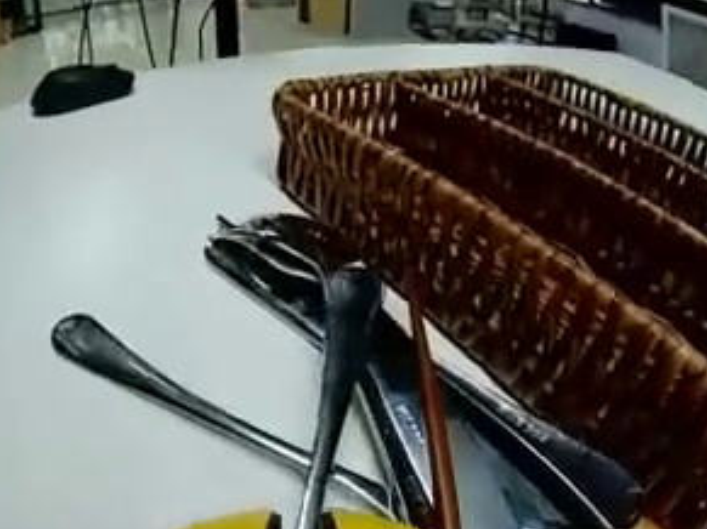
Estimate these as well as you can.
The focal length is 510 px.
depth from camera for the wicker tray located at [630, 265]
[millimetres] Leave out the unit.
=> 200
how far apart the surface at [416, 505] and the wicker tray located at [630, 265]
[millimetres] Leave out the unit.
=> 144
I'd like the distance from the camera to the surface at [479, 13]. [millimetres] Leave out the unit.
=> 5175
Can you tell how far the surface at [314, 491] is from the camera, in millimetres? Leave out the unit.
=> 126
